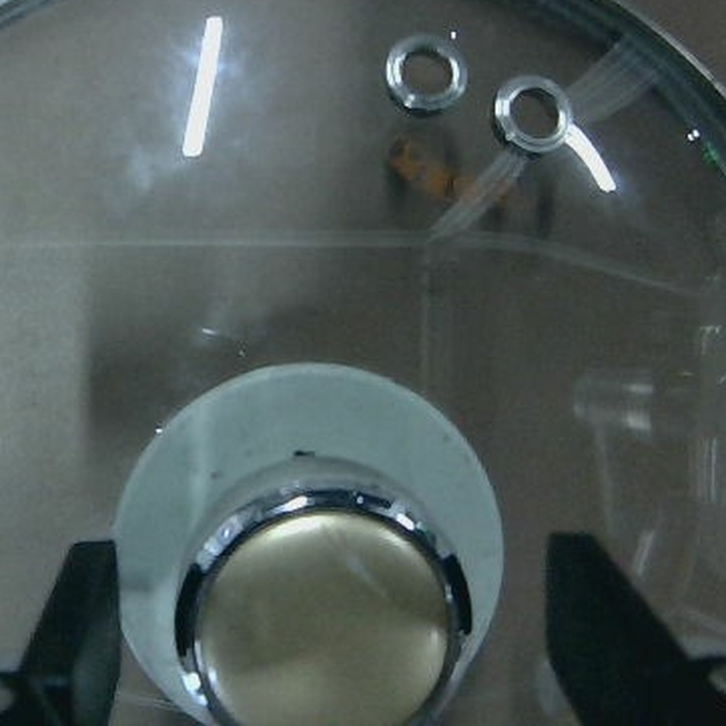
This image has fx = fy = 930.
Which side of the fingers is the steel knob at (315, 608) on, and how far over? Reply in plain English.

Probably 0.4 cm to the left.

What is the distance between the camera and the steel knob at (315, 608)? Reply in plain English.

It's roughly 13.7 cm from the lens.

